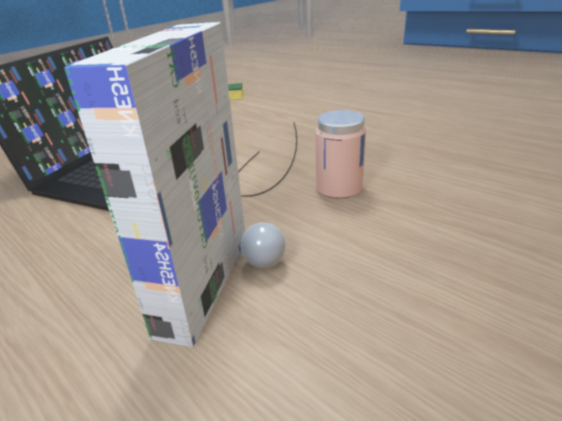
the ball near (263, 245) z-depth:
19 in.
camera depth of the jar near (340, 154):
24 in.
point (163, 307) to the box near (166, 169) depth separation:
2 in.
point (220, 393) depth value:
14 in.
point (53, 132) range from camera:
30 in.
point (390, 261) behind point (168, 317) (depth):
5 in.
